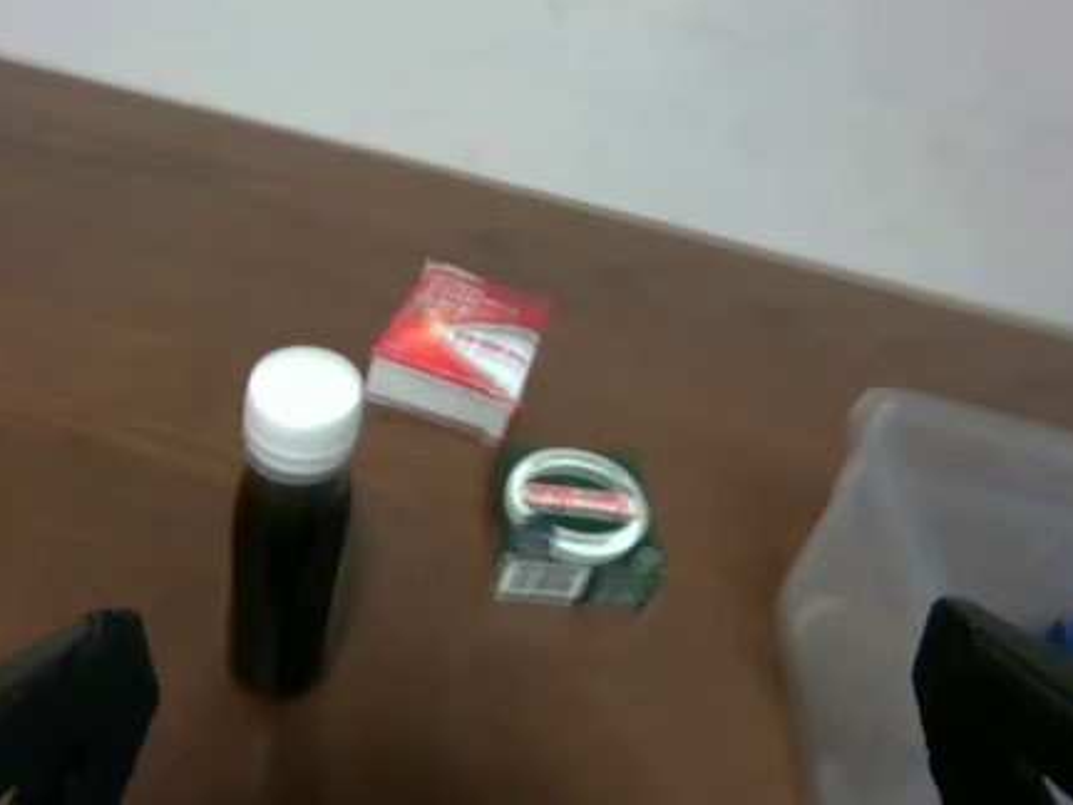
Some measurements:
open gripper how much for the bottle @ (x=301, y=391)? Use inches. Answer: I'd say 1.2 in.
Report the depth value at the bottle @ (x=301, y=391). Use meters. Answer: I'd say 0.206 m.
